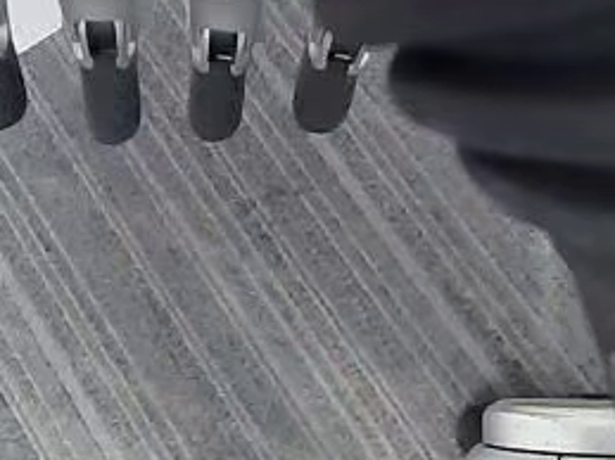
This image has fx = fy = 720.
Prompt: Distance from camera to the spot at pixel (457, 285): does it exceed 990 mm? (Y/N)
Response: N

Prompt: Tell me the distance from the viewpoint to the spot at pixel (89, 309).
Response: Its depth is about 645 mm.

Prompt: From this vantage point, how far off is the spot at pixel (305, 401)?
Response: Roughly 627 mm from the viewpoint.

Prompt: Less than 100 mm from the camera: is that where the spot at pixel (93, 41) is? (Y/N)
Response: N

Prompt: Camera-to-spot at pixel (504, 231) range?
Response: The camera is 656 mm from the spot at pixel (504, 231).

